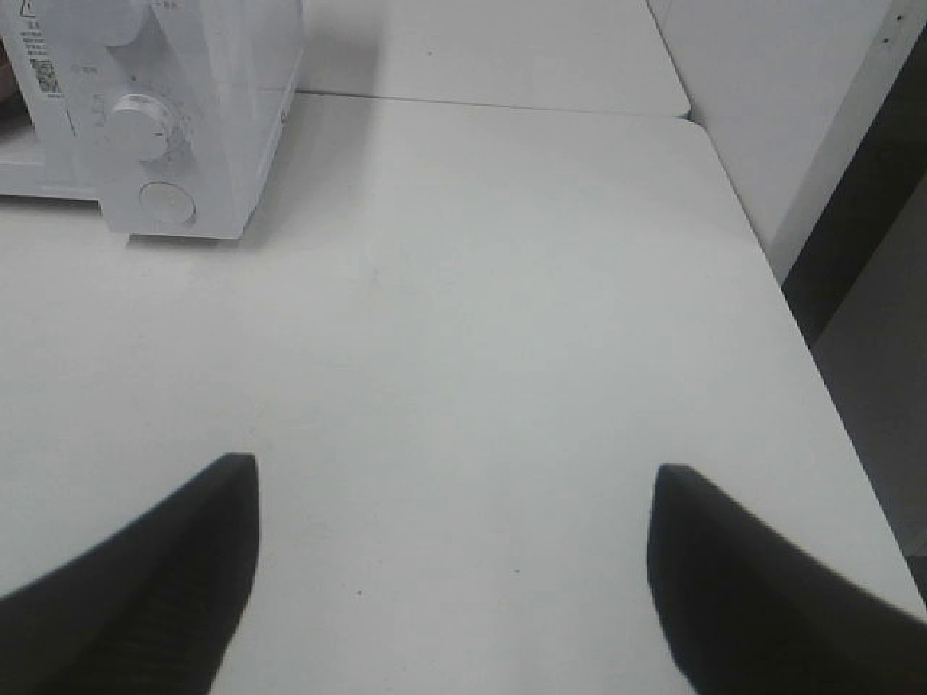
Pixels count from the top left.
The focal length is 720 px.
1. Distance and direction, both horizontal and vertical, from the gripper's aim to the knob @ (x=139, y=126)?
Left 18.7 centimetres; up 2.5 centimetres
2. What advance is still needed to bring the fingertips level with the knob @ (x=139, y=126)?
35.3 centimetres
